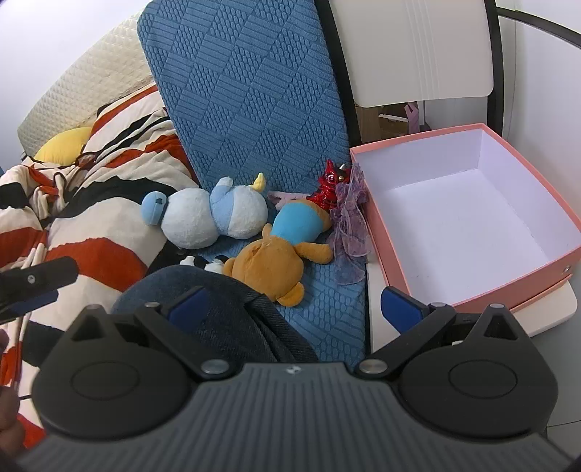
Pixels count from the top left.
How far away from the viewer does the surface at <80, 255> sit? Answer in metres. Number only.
0.39
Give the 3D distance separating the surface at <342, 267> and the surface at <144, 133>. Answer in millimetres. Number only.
655
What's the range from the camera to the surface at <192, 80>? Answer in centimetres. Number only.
42
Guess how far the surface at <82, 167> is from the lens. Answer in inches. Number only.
28
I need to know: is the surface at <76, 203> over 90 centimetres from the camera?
no
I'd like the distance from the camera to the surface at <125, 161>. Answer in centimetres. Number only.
61
